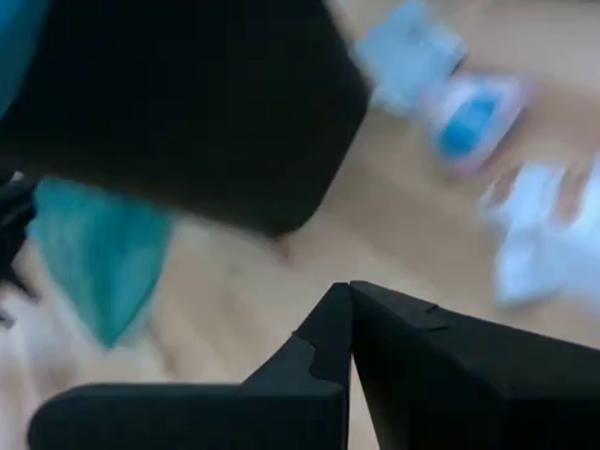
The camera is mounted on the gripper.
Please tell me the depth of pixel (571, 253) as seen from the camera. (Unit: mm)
Measured from the camera, pixel (571, 253) is 165 millimetres away.
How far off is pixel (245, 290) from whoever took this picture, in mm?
Relative to the camera, pixel (245, 290) sits at a depth of 299 millimetres.
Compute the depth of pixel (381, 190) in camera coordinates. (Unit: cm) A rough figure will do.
The range from the camera to pixel (381, 190) is 26 centimetres.
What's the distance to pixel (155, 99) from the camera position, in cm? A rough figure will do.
Looking through the camera, pixel (155, 99) is about 18 centimetres away.
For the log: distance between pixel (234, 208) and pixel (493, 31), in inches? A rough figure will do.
distance from pixel (234, 208) to pixel (493, 31) is roughly 8 inches
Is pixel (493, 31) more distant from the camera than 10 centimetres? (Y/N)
Y.
